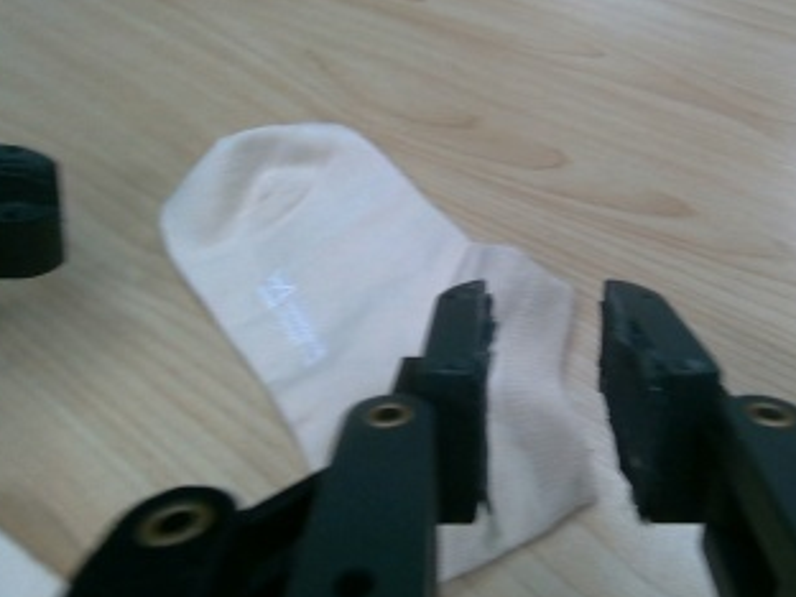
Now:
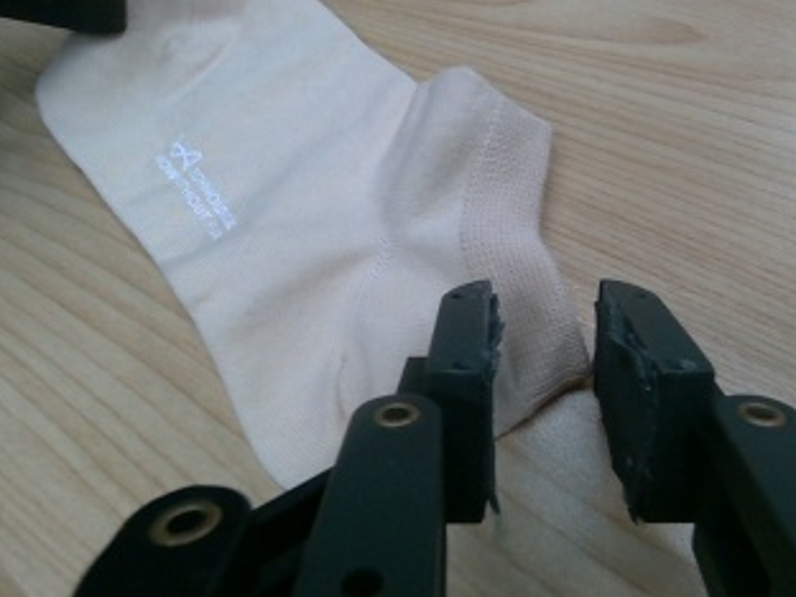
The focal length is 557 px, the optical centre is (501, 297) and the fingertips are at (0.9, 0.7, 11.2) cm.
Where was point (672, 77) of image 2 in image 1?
[668, 247]
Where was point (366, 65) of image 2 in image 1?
[426, 218]
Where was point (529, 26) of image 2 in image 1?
[556, 190]
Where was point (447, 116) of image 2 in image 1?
[497, 285]
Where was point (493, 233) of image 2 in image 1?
[526, 381]
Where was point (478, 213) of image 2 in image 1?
[515, 363]
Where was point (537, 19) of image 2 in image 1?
[562, 184]
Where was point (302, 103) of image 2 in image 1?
[375, 249]
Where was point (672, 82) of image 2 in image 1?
[667, 251]
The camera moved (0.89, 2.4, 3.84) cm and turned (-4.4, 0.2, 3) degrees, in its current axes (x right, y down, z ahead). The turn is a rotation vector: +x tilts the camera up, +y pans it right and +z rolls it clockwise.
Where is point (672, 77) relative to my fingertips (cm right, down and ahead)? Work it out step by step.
Match in image 1: (668, 247)
Lens distortion: small
With the camera's turn undone = (668, 247) rotated by (4.4, -0.2, -3) degrees = (664, 195)
Shift in y = 195 - 77 = 118 px
Pixels from centre = 195 - 297 = -102 px
Depth = (focal length · move down - pixels from centre · move ahead) / shift = (557 · 2.4 - (-102) · 3.84) / 118 = (1336.8 - (-391.68)) / 118 = 1728.48 / 118 = 14.6 cm
Right of the camera = (x - centre x) · depth / focal length = (672 - 501) · 14.6 / 557 = 4.5 cm
Down from the camera = (y - centre y) · depth / focal length = (77 - 297) · 14.6 / 557 = -5.8 cm
From the fingertips = (right, down, depth) - fingertips = (4.5, -5.8, 14.6) - (0.9, 0.7, 11.2) = (3.6, -6.5, 3.4) cm
Would closing now pinch that exact spot? no
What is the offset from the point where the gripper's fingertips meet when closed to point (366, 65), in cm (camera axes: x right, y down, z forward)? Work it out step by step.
Match in image 1: (426, 218)
Lens distortion: small
With the camera's turn undone = (426, 218) rotated by (4.4, -0.2, -3) degrees = (418, 178)
Shift in y = 178 - 65 = 113 px
Pixels from centre = 178 - 297 = -119 px
Depth = (focal length · move down - pixels from centre · move ahead) / shift = (557 · 2.4 - (-119) · 3.84) / 113 = (1336.8 - (-456.96)) / 113 = 1793.76 / 113 = 15.9 cm
Right of the camera = (x - centre x) · depth / focal length = (366 - 501) · 15.9 / 557 = -3.9 cm
Down from the camera = (y - centre y) · depth / focal length = (65 - 297) · 15.9 / 557 = -6.6 cm
From the fingertips = (right, down, depth) - fingertips = (-3.9, -6.6, 15.9) - (0.9, 0.7, 11.2) = (-4.8, -7.3, 4.7) cm
Would closing now pinch that exact spot? no
